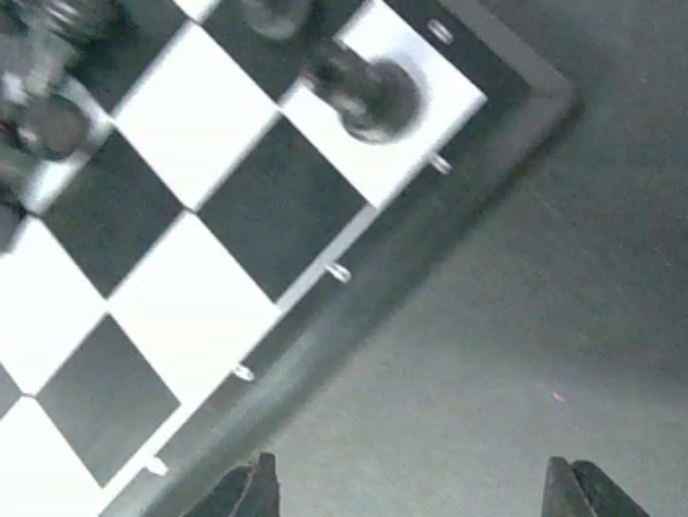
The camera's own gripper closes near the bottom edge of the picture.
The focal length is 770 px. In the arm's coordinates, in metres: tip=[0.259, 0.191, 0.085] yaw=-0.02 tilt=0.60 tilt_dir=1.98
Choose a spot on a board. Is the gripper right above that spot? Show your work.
Board: at (225, 238)
Where the gripper would land: (507, 417)
Offset right in the image ≈ -0.060 m
Offset up in the image ≈ 0.040 m
Image right, in the arm's axes = (cos(yaw), sin(yaw)) = (cos(-0.02), sin(-0.02)) = (1.000, -0.020)
Image up, in the arm's axes = (-sin(yaw), cos(yaw)) = (0.020, 1.000)
Move = offset right · image right + offset up · image up = -0.060 · (1.000, -0.020) + 0.040 · (0.020, 1.000) = (-0.059, 0.041) m
Goal = tip + move = (0.259, 0.191) + (-0.059, 0.041) = (0.200, 0.232) m
Length of the move = √((-0.059)² + 0.041²) = 0.072 m
Lined up (within 0.02 m)? 0.072 ≥ 0.02, so no
